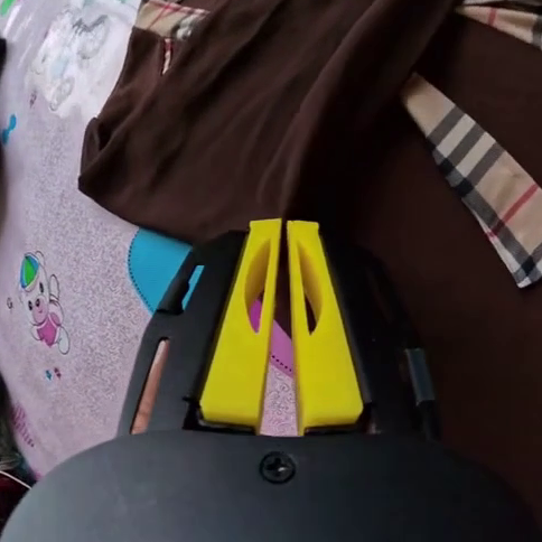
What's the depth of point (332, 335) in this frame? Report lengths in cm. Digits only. 8.2
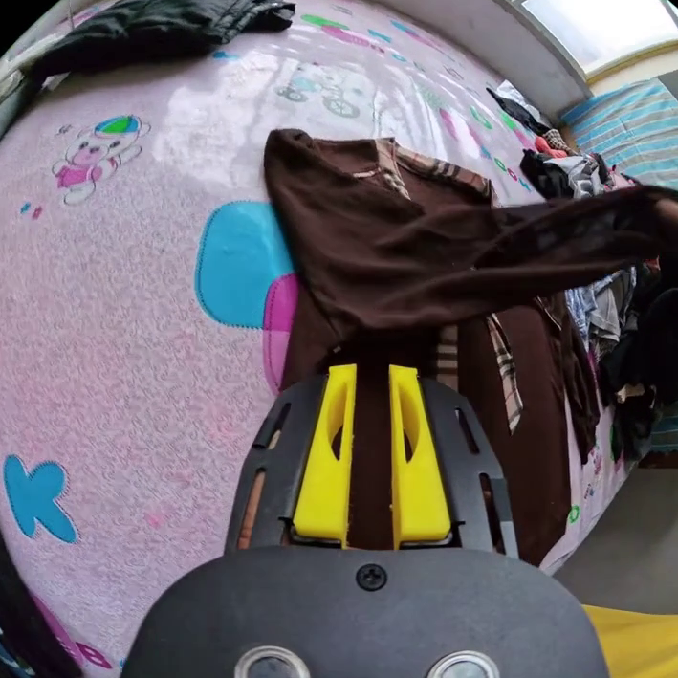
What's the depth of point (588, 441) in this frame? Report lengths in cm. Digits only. 42.5
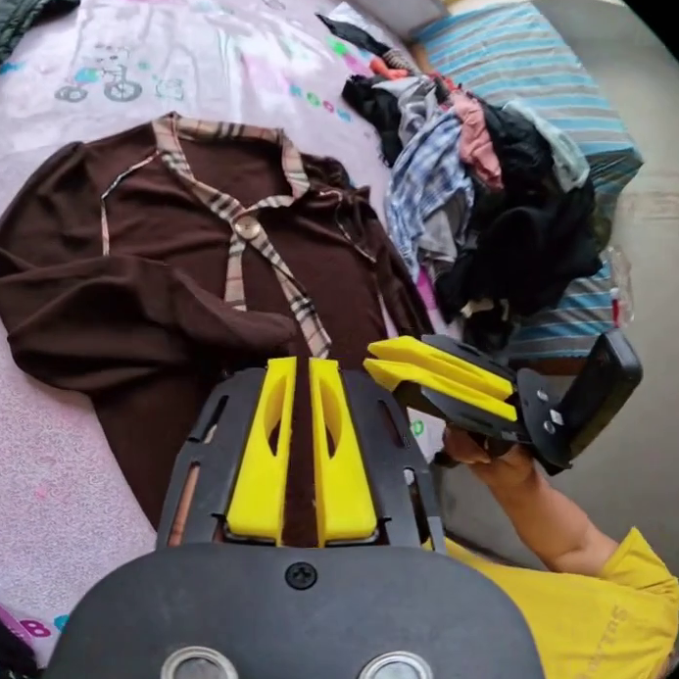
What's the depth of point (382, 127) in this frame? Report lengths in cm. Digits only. 70.2
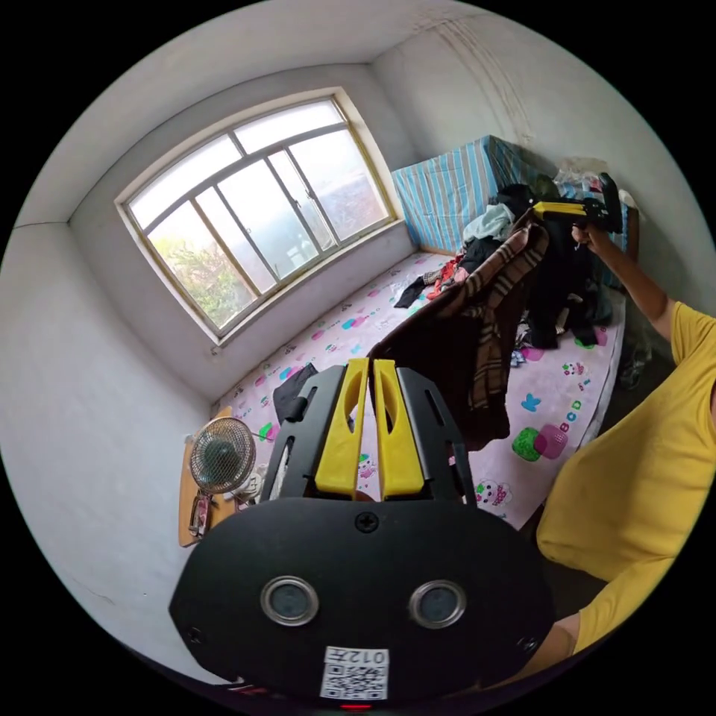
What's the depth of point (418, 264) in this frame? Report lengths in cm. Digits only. 220.4
